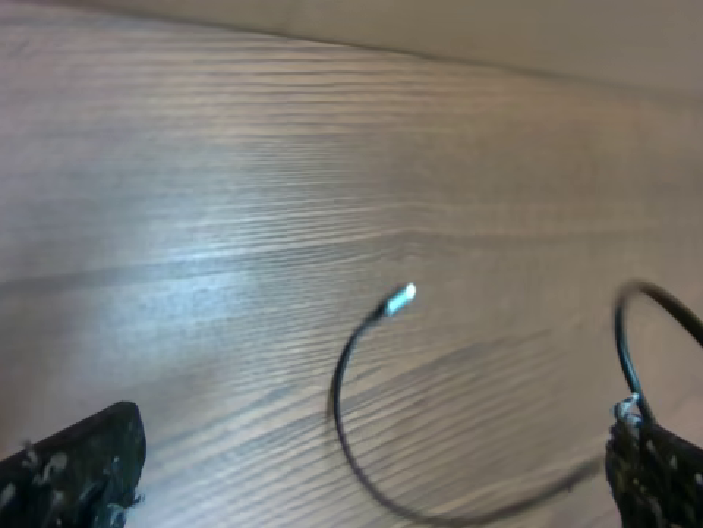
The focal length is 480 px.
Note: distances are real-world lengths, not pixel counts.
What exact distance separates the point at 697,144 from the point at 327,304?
0.572 metres

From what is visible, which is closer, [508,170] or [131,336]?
[131,336]

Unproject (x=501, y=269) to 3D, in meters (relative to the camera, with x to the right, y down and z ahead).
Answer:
(0.138, 0.005, 0.429)

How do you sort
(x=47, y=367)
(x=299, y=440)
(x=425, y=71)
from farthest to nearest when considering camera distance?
1. (x=425, y=71)
2. (x=299, y=440)
3. (x=47, y=367)

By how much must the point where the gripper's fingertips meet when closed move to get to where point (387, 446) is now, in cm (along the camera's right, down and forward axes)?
(2.2, 10.5, 26.6)

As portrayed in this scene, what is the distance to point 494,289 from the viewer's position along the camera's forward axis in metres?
0.422

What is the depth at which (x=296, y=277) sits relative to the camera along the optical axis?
34.6 cm

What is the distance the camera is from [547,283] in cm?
45.2

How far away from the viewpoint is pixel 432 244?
0.399 meters

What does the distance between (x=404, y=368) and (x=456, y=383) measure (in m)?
0.052

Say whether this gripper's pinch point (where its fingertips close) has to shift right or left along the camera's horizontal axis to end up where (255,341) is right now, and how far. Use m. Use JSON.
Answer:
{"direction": "left", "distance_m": 0.070}

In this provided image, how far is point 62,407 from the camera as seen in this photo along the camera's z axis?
0.915 feet

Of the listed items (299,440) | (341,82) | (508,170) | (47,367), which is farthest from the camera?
(508,170)

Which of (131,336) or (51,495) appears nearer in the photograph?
(51,495)

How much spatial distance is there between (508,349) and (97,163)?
0.351 meters

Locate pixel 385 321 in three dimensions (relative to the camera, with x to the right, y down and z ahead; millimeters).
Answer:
(27, 45, 373)

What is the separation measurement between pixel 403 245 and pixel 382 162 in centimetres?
7.0

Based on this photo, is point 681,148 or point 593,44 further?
point 681,148

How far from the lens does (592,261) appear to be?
48.4 centimetres

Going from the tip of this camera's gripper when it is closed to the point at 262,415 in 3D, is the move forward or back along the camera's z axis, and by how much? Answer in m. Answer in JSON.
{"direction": "forward", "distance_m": 0.230}

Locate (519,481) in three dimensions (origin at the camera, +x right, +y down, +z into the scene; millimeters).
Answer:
(149, 193, 411)

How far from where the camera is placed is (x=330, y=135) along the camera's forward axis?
0.370 meters

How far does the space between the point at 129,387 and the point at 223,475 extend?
0.268 feet

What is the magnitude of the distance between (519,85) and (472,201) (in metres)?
0.142

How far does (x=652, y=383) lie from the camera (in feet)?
1.658

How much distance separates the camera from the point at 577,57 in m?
0.453

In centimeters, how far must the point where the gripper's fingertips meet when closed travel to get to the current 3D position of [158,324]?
24.4
